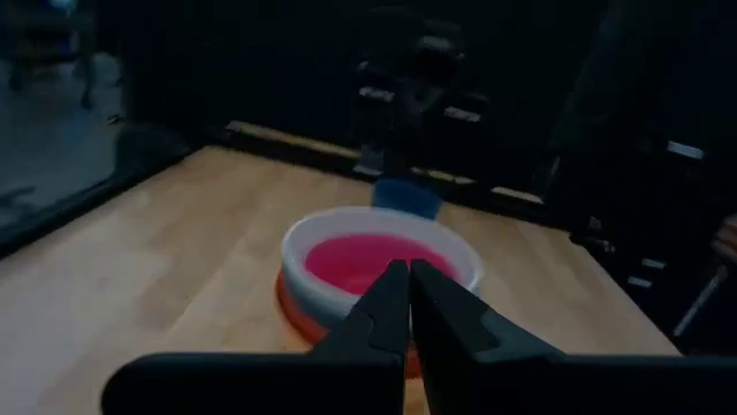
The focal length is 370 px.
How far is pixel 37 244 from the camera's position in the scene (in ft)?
1.33

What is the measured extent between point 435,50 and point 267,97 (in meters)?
0.47

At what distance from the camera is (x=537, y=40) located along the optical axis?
768mm

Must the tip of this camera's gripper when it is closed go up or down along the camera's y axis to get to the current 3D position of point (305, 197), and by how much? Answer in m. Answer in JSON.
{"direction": "up", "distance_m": 0.044}

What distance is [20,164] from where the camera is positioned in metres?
2.31

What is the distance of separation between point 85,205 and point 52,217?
0.05 metres

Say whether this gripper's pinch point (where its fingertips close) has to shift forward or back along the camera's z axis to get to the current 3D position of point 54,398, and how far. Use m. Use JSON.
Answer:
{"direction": "forward", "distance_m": 0.148}

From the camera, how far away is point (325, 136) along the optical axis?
35.12 inches

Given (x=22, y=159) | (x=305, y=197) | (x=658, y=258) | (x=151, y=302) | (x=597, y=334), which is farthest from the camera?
(x=22, y=159)

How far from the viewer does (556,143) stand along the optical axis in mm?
806

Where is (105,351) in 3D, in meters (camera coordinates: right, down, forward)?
(-0.216, 0.113, 0.299)

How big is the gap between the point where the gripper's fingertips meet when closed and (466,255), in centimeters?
21.7

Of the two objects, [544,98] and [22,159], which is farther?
[22,159]

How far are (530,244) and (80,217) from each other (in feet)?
2.26

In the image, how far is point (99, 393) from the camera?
10.44 inches

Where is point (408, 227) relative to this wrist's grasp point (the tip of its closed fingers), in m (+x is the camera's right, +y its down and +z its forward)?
(0.026, -0.003, 0.256)

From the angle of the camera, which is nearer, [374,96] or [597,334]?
[597,334]

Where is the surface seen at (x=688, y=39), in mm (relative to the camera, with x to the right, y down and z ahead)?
(581, -315, 678)

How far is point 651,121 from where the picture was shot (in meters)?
0.72

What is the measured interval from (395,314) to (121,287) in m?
0.40

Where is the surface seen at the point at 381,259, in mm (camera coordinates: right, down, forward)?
(10, 47, 363)

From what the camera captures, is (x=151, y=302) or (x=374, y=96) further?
(x=374, y=96)

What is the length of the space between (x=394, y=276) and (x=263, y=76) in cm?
87.0

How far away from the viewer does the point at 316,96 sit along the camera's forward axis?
33.89 inches

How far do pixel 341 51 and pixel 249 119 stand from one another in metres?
0.27

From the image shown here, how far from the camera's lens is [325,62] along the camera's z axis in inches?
32.78

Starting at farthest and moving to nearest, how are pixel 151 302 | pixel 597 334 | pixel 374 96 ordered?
pixel 374 96 → pixel 597 334 → pixel 151 302
